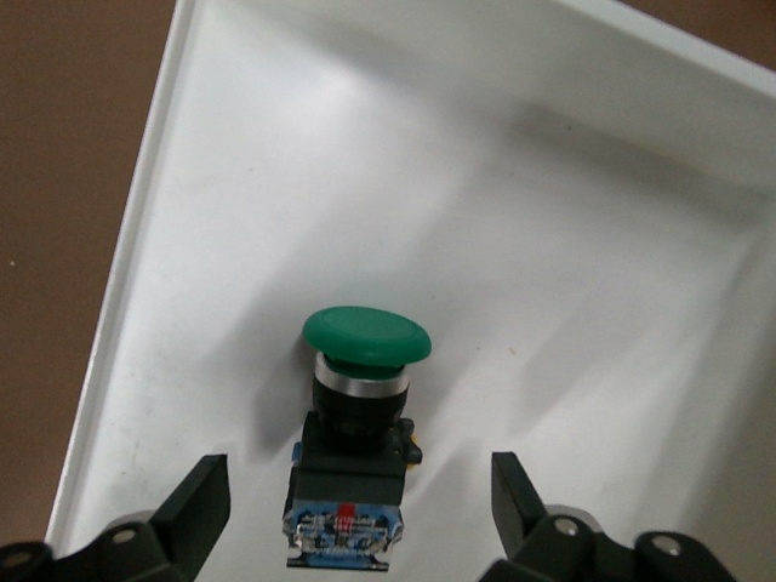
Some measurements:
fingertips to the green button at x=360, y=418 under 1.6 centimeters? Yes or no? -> no
